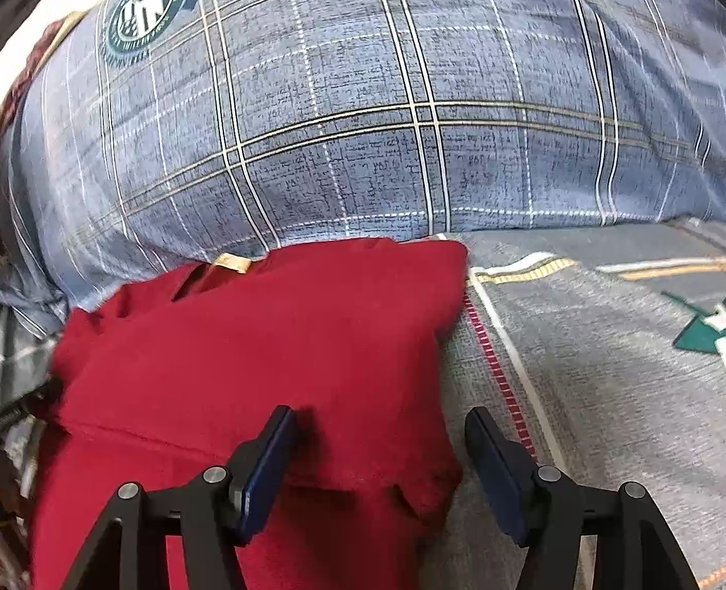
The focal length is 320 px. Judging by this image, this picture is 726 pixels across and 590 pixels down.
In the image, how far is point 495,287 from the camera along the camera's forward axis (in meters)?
0.18

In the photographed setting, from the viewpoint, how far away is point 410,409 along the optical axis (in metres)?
0.11

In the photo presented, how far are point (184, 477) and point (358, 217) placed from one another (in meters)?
0.22

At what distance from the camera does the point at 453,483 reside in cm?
9.6

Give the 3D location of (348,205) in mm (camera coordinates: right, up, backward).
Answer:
(-13, 75, -258)

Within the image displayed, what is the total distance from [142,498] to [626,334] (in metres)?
0.21

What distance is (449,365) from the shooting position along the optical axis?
144 mm

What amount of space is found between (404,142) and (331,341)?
0.17 metres

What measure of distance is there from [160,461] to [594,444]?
0.641 ft

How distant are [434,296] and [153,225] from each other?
0.29 metres

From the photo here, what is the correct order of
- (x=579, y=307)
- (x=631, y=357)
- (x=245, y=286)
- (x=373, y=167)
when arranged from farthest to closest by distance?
(x=373, y=167) → (x=245, y=286) → (x=579, y=307) → (x=631, y=357)

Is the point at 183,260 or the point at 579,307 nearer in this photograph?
the point at 579,307

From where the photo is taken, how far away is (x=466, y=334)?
0.510 ft

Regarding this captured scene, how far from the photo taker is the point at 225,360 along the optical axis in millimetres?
146

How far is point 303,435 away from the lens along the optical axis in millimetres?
109

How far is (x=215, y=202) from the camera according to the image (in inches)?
10.26

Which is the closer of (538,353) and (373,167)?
(538,353)

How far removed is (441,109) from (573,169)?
11.6cm

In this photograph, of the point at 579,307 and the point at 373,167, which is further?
the point at 373,167

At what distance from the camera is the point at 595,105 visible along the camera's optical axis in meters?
0.17

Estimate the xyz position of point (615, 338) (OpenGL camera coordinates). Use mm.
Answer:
(128, -19, -124)

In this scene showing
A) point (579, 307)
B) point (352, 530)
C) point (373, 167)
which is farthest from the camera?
point (373, 167)

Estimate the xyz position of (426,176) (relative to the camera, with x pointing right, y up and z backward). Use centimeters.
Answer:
(4.8, 9.3, -23.3)
